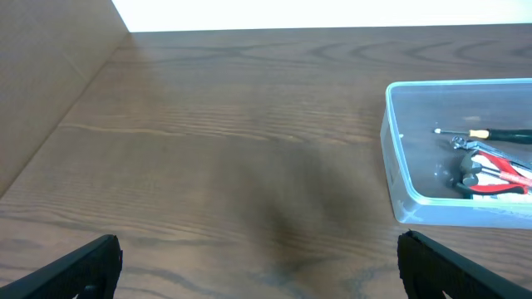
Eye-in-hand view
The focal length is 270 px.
- how far from the container at (x=459, y=105) are the gripper tips right now
(in cm) Return JSON.
- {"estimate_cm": 42.9}
